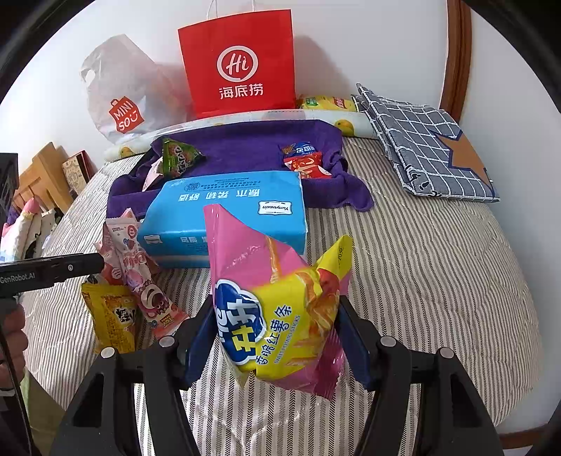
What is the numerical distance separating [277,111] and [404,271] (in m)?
0.36

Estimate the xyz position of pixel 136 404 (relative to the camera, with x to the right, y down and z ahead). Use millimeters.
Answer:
(-127, 145, 123)

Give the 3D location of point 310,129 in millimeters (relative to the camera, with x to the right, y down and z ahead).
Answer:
(63, -211, 358)

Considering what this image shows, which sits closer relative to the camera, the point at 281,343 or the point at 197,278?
the point at 281,343

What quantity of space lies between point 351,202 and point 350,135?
0.22 meters

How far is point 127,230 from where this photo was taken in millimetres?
175

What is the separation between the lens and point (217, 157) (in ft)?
1.14

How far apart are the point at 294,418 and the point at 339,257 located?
0.420 feet

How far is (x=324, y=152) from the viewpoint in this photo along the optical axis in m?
0.29

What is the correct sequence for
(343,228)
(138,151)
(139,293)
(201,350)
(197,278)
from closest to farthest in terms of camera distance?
(201,350), (139,293), (197,278), (343,228), (138,151)

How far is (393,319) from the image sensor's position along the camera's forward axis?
167 millimetres

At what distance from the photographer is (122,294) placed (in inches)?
6.66

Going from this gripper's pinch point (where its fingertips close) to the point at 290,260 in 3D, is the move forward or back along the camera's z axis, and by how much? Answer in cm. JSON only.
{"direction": "back", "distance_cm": 3.3}

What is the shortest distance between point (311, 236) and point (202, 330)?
0.17 m

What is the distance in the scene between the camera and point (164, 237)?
6.75 inches

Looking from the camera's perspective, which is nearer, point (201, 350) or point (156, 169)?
point (201, 350)

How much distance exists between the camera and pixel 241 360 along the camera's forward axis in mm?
82

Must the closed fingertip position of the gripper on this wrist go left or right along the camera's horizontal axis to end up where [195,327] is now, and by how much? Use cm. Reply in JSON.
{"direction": "left", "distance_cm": 3.6}

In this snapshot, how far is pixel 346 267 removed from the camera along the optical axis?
0.11m

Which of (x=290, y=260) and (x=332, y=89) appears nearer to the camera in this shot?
(x=290, y=260)

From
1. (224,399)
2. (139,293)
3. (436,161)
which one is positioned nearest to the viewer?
(224,399)

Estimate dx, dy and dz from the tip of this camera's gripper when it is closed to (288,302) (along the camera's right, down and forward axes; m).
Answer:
(0.003, -0.015, -0.049)

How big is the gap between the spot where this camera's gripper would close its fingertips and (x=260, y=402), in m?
0.09

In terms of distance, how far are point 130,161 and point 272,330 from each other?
0.53 metres

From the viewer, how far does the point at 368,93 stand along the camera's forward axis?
0.33 meters

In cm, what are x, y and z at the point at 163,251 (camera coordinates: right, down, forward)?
(-10.8, 0.7, 18.7)

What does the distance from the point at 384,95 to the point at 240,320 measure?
2.108 ft
